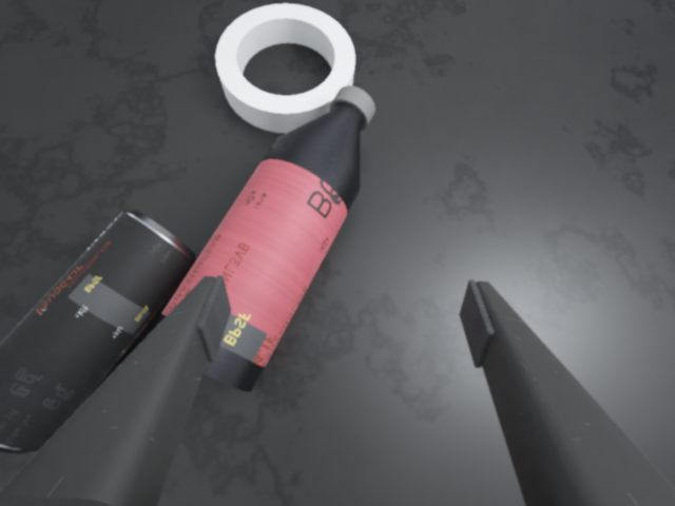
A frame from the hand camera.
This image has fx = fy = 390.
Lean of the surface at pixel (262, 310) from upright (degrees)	50
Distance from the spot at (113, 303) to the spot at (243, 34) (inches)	8.8
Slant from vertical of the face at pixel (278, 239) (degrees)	71
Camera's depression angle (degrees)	71
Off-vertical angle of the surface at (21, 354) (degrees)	87
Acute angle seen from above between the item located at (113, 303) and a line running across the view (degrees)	57
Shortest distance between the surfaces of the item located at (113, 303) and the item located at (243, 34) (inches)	4.3
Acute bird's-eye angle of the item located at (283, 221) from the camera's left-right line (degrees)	63
